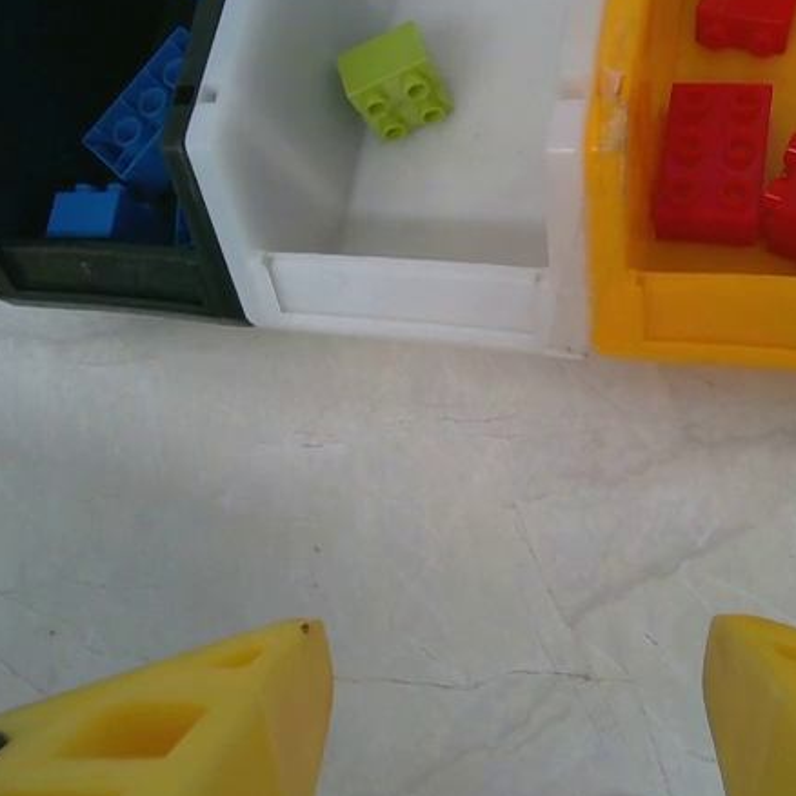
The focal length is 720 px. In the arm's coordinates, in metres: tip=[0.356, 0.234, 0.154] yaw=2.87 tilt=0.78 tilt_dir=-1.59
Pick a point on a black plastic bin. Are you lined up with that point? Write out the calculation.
Black plastic bin: pixel (49, 28)
Spot straight below the gripper: (621, 621)
Gap right in the image ≈ -0.212 m
Gap up in the image ≈ 0.228 m
Image right, in the arm's axes = (cos(yaw), sin(yaw)) = (cos(2.87), sin(2.87)) = (-0.963, 0.268)
Image up, in the arm's axes = (-sin(yaw), cos(yaw)) = (-0.268, -0.963)
Move = gap right × image right + gap up × image up = -0.212 × (-0.963, 0.268) + 0.228 × (-0.268, -0.963) = (0.143, -0.276) m
Target = tip + move = (0.356, 0.234) + (0.143, -0.276) = (0.499, -0.042) m
Distance to move = √(0.143² + (-0.276)²) = 0.311 m
Lined up (within 0.02 m)? 0.311 ≥ 0.02, so no
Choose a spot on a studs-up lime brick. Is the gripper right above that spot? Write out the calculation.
Studs-up lime brick: pixel (393, 84)
Spot straight below the gripper: (621, 621)
Gap right in the image ≈ -0.068 m
Gap up in the image ≈ 0.185 m
Image right, in the arm's axes = (cos(yaw), sin(yaw)) = (cos(2.87), sin(2.87)) = (-0.963, 0.268)
Image up, in the arm's axes = (-sin(yaw), cos(yaw)) = (-0.268, -0.963)
Move = gap right × image right + gap up × image up = -0.068 × (-0.963, 0.268) + 0.185 × (-0.268, -0.963) = (0.016, -0.196) m
Target = tip + move = (0.356, 0.234) + (0.016, -0.196) = (0.372, 0.038) m
Distance to move = √(0.016² + (-0.196)²) = 0.197 m
Lined up (within 0.02 m)? 0.197 ≥ 0.02, so no
